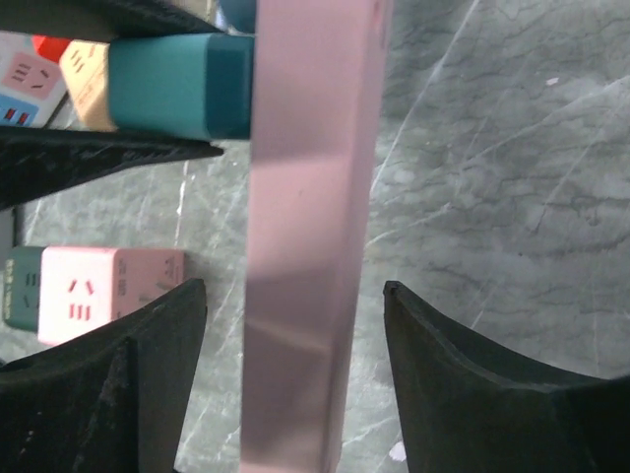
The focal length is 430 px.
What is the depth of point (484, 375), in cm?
6.7
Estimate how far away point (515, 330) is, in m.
0.182
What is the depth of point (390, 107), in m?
0.215
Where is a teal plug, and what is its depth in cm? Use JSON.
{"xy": [178, 76], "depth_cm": 11.0}
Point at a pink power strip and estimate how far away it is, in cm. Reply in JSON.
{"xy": [100, 281], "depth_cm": 23.4}
